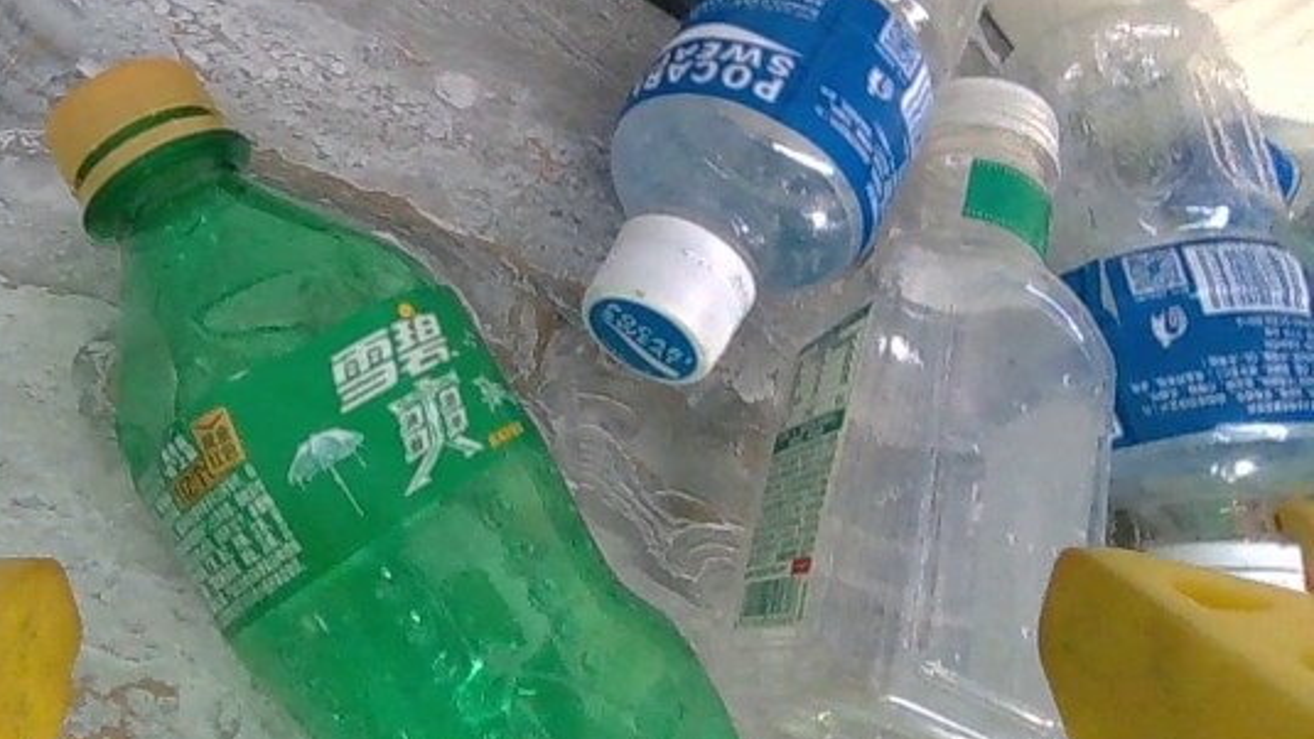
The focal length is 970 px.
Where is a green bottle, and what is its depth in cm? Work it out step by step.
Location: (345, 472)
Opposite edges: (197, 585), (505, 383)
Apparent size = sqrt((505 - 197)**2 + (585 - 383)**2) = 368 px
Actual size ~ 5.6 cm
Depth = focal length * actual size / apparent size = 970 * 5.6 / 368 = 14.8 cm
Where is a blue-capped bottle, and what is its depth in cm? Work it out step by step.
Location: (765, 141)
Opposite edges: (668, 46), (910, 161)
Apparent size = sqrt((910 - 668)**2 + (161 - 46)**2) = 268 px
Actual size ~ 5.8 cm
Depth = focal length * actual size / apparent size = 970 * 5.8 / 268 = 21.0 cm
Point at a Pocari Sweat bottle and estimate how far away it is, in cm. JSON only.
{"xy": [1170, 246], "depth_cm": 23.2}
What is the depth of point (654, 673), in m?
0.145
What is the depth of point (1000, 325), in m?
0.201
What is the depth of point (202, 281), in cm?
15.3
